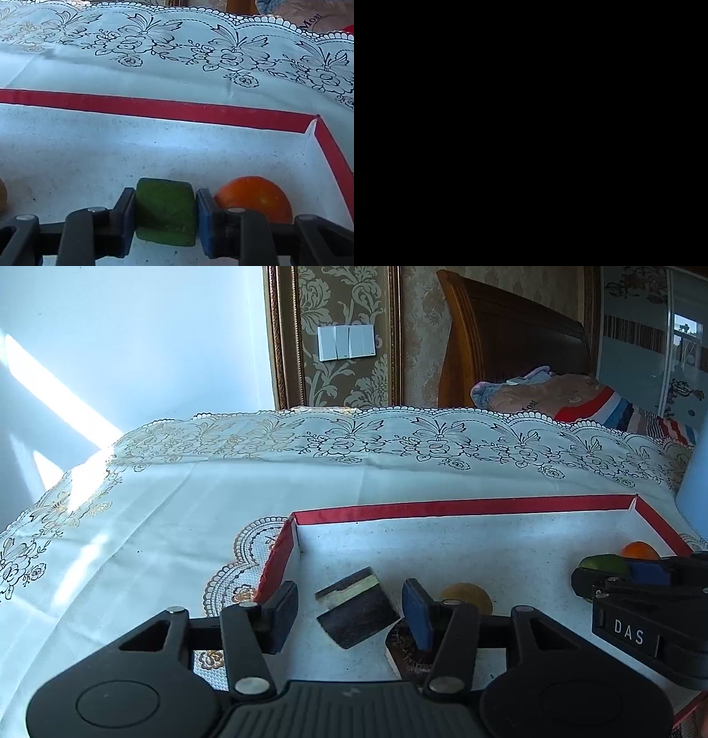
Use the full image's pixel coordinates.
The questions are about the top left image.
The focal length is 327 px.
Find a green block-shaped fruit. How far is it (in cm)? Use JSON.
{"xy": [164, 210], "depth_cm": 12.4}
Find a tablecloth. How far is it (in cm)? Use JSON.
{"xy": [178, 58], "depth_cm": 35.9}
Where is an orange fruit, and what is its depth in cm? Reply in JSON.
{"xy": [254, 197], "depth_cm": 15.2}
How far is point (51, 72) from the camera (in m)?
0.310
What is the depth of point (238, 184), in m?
0.162
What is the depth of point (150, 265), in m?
0.151
